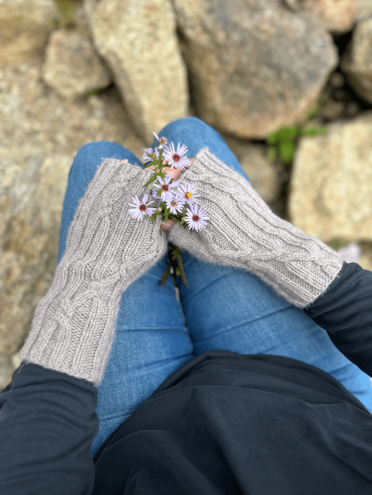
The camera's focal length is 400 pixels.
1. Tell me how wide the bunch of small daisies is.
6.5 centimeters
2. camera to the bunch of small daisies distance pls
39.3 centimeters
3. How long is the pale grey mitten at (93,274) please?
21.7 centimeters
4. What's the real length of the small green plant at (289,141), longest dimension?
12.1 centimeters
